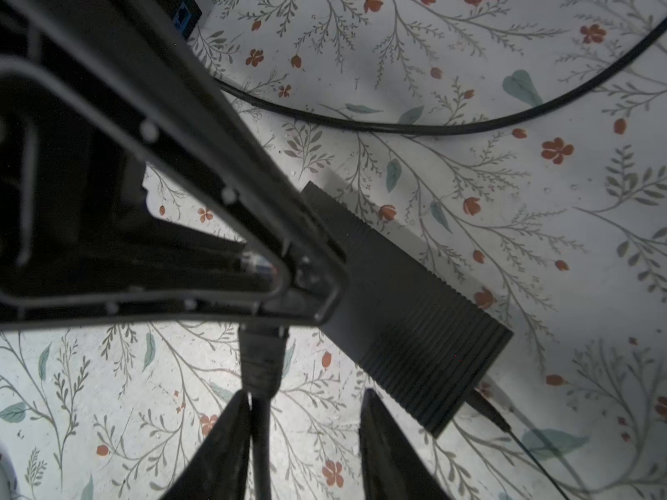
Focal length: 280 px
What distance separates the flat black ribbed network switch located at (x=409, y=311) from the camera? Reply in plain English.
I'd estimate 162 mm.
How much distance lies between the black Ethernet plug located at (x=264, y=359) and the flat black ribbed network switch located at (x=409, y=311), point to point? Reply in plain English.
~105 mm
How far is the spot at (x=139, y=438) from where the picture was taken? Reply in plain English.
That's 196 mm.
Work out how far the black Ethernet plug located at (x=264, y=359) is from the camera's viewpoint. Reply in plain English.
The camera is 76 mm from the black Ethernet plug located at (x=264, y=359).
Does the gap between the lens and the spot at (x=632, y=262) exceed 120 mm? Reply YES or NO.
YES
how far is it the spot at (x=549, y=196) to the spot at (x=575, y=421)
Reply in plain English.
About 120 mm, straight-line.
